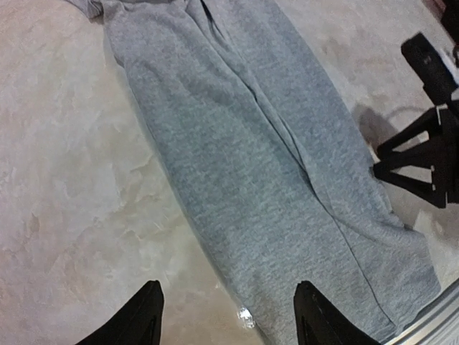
Which side would I find the grey garment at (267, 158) on relative to my fingers, left or right? From the hand's current position, the grey garment is to the right.
How far away does the grey garment sit from the point where this was shot? From the lens, the grey garment is about 0.22 m away.
